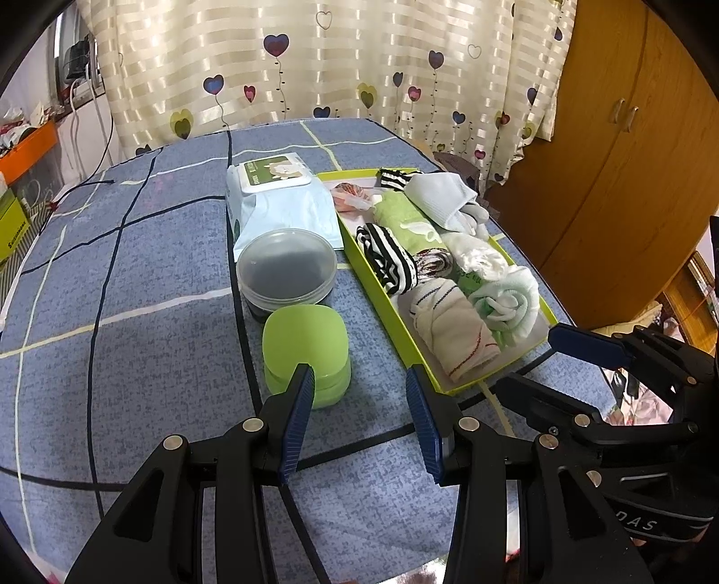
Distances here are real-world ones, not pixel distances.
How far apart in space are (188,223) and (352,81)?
1.929 feet

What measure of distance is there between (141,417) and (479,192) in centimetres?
115.9

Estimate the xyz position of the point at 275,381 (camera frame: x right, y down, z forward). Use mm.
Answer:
(-44, 43, 140)

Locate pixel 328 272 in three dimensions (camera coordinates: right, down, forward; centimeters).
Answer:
(-1.9, -1.9, 18.3)

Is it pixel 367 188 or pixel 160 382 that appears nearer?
pixel 160 382

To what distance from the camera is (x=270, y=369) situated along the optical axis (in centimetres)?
13.6

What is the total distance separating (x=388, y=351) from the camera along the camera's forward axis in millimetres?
215

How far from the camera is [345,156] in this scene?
0.42 metres

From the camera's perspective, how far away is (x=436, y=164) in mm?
420

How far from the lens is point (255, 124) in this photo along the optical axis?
20.95 inches

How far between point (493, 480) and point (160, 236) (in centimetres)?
36.4

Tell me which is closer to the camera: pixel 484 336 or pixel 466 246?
pixel 484 336

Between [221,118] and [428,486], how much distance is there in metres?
0.71

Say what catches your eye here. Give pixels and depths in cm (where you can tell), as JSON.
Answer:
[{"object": "black-and-white striped roll", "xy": [388, 260], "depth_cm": 21.9}, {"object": "blue grid-patterned counter", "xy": [135, 314], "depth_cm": 20.0}, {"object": "clear-lidded round tub", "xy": [288, 269]}, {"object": "long lime-green cardboard tray", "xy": [381, 296], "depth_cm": 21.3}, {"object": "pale mint rolled towel", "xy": [508, 305], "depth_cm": 20.8}, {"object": "squat lime-green lidded jar", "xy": [308, 347], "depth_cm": 14.7}]

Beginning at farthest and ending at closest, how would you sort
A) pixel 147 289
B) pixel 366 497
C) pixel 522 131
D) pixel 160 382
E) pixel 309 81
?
1. pixel 522 131
2. pixel 309 81
3. pixel 147 289
4. pixel 160 382
5. pixel 366 497

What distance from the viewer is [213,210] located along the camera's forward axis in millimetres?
293

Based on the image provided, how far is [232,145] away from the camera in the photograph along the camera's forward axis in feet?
1.40

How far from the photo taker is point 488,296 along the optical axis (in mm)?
213
